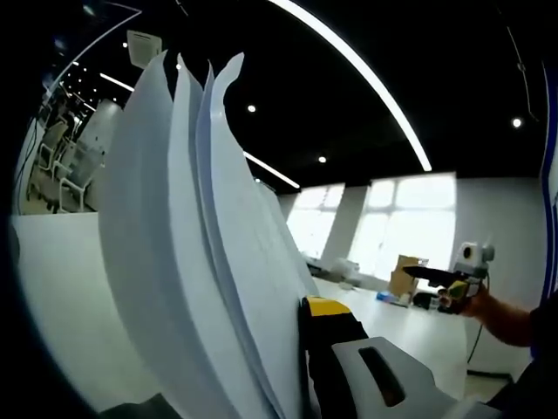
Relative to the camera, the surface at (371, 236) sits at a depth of 10 ft.
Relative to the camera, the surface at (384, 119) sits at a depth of 7 ft.
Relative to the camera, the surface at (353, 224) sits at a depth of 11 ft.
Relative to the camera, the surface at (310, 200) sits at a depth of 16 ft.
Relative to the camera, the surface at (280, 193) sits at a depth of 21 ft.
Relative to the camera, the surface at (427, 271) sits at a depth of 1 ft.
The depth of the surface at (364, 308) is 2 ft.
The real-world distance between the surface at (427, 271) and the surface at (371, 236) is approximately 9 ft.
